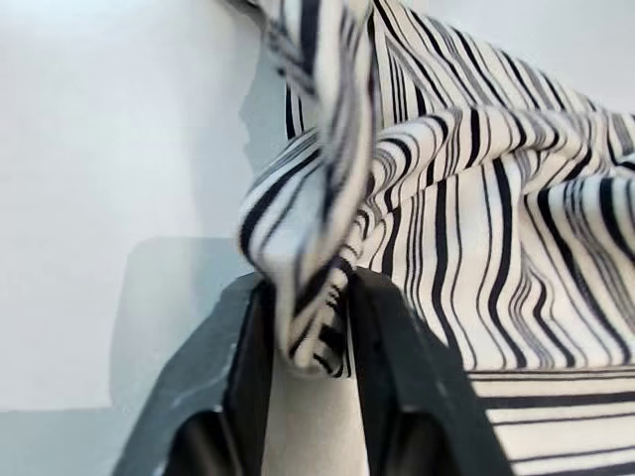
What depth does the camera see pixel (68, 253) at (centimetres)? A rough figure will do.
9cm
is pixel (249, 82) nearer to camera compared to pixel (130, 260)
No
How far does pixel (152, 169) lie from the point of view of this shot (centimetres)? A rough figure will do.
11cm
